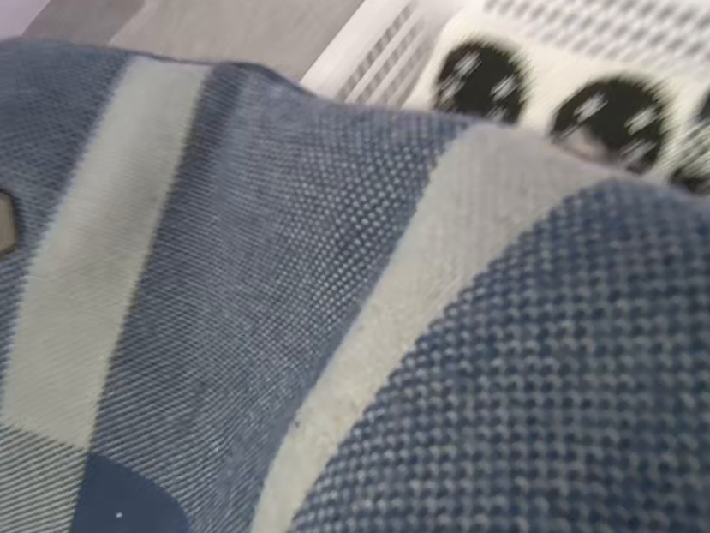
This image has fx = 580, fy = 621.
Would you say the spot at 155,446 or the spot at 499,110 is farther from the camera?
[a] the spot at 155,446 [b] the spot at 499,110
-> b
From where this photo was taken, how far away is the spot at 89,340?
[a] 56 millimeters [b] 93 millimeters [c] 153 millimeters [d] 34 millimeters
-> c
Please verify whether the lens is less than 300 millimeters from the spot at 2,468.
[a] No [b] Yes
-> b
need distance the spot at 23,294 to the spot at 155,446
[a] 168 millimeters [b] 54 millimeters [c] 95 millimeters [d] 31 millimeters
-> b
